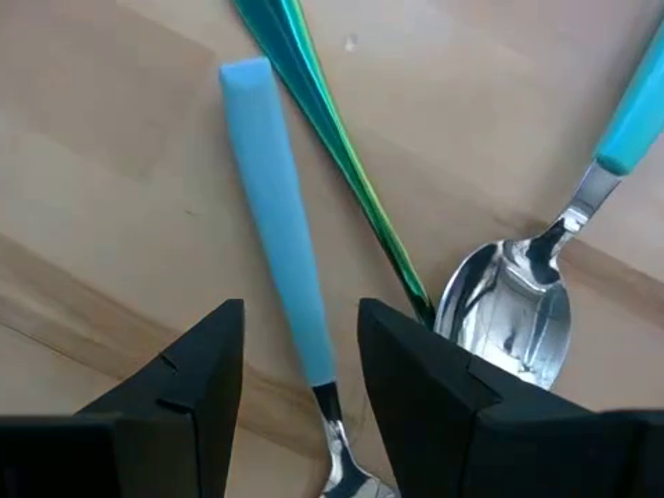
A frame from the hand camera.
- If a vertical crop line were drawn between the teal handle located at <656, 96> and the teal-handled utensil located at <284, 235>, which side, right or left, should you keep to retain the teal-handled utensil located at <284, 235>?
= left
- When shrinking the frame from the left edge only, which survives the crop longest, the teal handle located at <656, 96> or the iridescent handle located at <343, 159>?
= the teal handle
